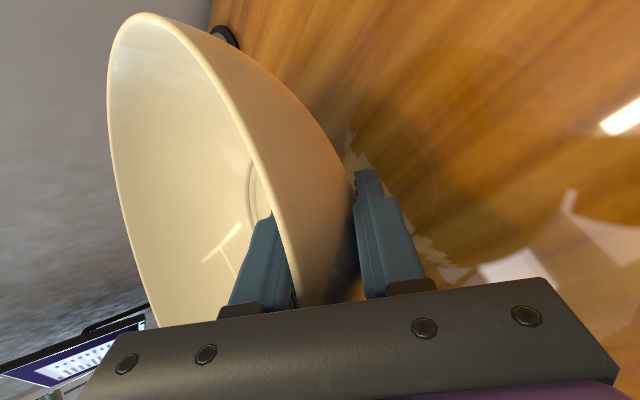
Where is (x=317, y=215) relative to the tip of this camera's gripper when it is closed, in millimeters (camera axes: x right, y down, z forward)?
(-6, 4, -54)

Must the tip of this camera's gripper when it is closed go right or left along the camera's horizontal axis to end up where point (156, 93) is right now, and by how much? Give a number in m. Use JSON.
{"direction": "left", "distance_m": 0.121}

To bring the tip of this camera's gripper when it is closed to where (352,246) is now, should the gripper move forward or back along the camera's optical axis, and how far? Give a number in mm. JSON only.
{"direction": "back", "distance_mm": 37}

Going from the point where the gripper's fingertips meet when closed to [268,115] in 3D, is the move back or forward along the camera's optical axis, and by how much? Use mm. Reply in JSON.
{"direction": "back", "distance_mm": 51}

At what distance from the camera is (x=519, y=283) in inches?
2.40

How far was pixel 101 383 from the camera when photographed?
6.2 cm

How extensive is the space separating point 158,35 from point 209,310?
220mm

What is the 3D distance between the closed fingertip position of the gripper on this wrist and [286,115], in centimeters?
5.6

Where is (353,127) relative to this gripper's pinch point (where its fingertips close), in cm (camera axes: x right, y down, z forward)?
(2.2, -5.9, 9.7)

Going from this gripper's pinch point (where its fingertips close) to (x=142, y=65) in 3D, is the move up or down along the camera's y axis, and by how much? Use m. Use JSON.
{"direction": "up", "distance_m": 0.084}

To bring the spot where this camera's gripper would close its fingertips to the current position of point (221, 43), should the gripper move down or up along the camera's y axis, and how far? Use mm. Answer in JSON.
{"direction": "up", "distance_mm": 62}

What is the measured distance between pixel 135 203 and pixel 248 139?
0.757ft

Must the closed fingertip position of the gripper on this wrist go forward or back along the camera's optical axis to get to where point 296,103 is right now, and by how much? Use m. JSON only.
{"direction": "back", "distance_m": 0.026}

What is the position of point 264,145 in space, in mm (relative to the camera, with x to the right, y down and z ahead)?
(-17, -16, 93)

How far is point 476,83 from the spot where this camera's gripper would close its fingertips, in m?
0.11

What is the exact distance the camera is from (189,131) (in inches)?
9.90

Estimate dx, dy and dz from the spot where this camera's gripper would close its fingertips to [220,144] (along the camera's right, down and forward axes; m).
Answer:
(-0.088, -0.047, 0.104)

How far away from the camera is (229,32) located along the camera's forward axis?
35.0 cm

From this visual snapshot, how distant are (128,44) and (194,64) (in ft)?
0.11

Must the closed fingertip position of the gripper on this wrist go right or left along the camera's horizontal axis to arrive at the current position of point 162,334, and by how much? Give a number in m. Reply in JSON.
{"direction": "left", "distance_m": 0.041}
